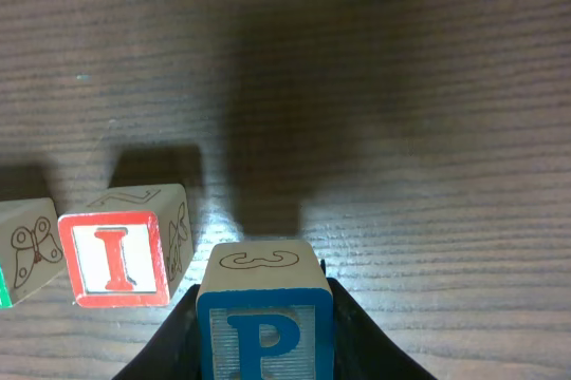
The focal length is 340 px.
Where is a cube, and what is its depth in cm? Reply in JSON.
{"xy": [264, 302], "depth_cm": 7.4}
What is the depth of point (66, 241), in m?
0.100
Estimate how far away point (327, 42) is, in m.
0.109
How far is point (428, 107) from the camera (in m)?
0.112
